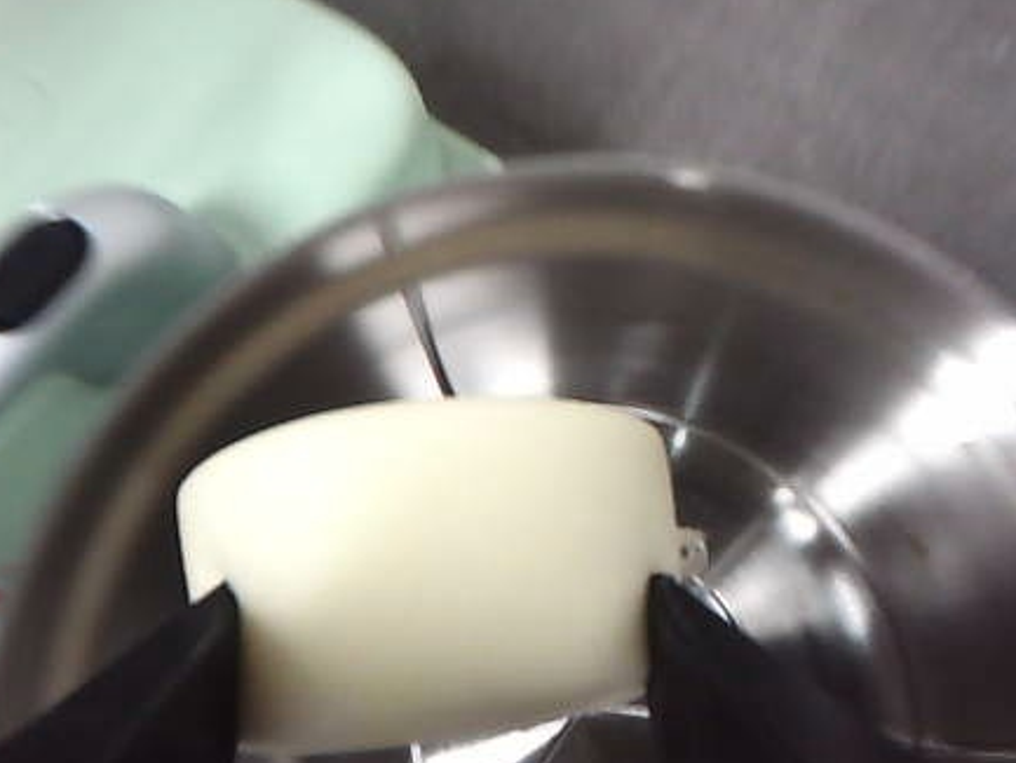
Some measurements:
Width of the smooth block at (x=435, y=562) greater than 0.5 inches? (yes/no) yes
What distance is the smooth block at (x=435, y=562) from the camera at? 4 inches
